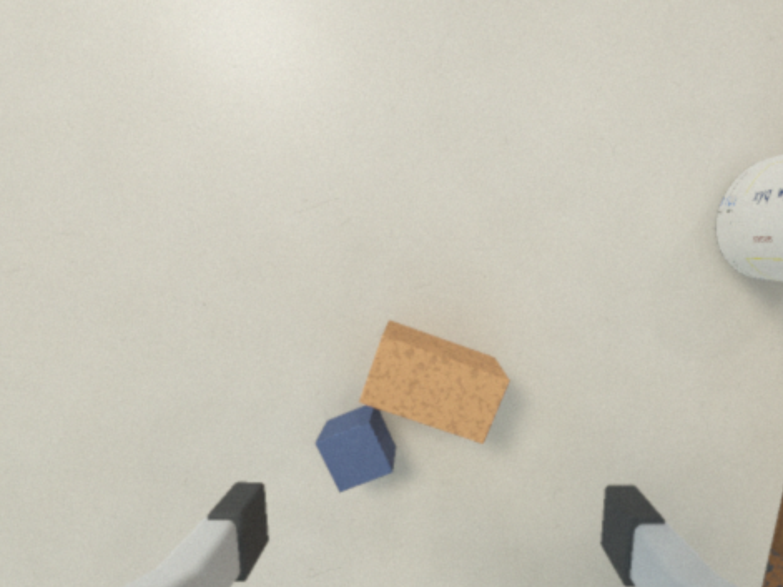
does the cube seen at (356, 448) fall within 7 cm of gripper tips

Nope

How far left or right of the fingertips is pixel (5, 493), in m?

From here, 0.271 m to the left.

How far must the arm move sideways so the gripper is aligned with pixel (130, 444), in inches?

From here, 7.4 in to the left.

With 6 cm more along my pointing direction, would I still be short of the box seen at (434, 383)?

Yep

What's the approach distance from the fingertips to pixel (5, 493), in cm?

Around 15.1 cm to go.

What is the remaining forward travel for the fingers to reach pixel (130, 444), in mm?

152 mm ahead.

